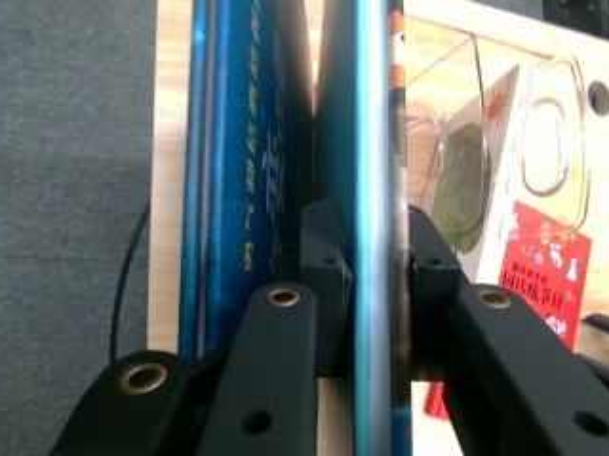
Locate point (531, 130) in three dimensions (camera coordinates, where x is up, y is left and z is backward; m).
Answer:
(0.083, -0.192, -0.341)

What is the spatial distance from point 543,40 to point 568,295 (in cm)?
31.7

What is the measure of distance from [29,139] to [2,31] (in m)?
0.234

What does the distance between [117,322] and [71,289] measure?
4.49 inches

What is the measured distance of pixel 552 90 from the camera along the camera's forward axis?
1.046ft

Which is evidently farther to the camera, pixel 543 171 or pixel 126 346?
pixel 126 346

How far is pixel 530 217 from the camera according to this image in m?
0.340

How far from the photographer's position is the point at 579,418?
48mm

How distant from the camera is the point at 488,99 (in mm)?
328

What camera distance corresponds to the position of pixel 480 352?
61mm

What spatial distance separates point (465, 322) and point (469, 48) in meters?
0.293

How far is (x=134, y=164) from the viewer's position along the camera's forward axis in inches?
37.02

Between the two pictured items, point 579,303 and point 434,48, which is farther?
point 579,303

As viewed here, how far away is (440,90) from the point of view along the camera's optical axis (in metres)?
0.347

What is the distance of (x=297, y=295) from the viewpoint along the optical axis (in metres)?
0.072

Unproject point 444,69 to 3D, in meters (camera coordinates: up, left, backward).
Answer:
(0.130, -0.115, -0.333)

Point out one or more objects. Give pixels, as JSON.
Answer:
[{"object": "blue book", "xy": [240, 143]}]

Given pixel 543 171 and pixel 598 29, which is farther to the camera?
pixel 598 29
